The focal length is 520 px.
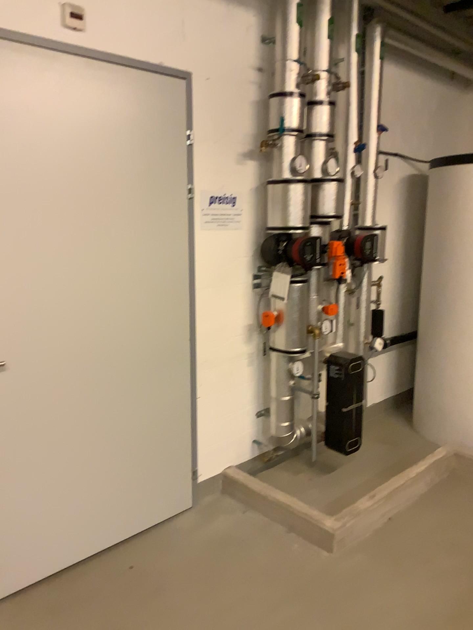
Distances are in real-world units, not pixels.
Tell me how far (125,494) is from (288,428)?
104 centimetres

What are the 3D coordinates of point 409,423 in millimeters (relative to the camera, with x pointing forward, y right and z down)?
(4051, 1342, 892)

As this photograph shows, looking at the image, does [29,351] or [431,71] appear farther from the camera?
[431,71]

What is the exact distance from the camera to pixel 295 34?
8.75 feet

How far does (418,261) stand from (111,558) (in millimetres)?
3031

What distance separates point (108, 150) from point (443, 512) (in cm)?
250

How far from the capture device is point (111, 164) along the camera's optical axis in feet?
7.45

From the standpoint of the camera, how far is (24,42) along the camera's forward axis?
1.95m

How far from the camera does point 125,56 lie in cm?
223

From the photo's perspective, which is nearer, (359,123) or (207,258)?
(207,258)

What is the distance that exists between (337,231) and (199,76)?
1.14m

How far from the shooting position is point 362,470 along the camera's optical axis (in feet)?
10.7

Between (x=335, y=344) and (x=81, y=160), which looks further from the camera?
(x=335, y=344)

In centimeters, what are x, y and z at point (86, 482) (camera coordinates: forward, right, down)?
(239, -68, 80)

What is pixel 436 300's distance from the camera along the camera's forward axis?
3605 millimetres

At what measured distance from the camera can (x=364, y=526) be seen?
264 centimetres

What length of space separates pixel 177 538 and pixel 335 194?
2010 mm

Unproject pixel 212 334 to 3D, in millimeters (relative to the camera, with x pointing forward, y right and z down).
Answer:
(2838, -128, 144)

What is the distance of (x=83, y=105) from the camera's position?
7.06ft

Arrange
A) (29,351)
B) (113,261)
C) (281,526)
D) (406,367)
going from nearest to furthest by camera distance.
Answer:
(29,351), (113,261), (281,526), (406,367)

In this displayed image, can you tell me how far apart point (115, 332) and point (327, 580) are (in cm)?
144

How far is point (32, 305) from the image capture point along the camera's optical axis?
2.11 metres

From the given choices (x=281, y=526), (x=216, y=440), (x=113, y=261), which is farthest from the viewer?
(x=216, y=440)
